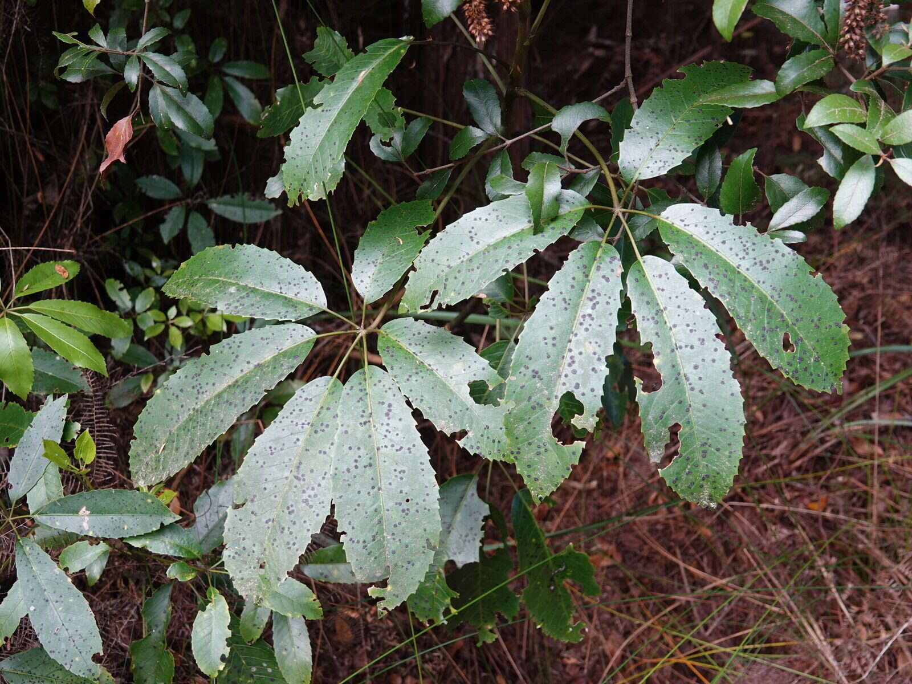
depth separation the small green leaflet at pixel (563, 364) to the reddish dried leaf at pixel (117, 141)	139 mm
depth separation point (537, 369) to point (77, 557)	107 mm
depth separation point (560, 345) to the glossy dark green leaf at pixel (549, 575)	228 mm
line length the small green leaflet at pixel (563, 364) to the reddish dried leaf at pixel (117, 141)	348 mm
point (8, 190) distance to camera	831 mm
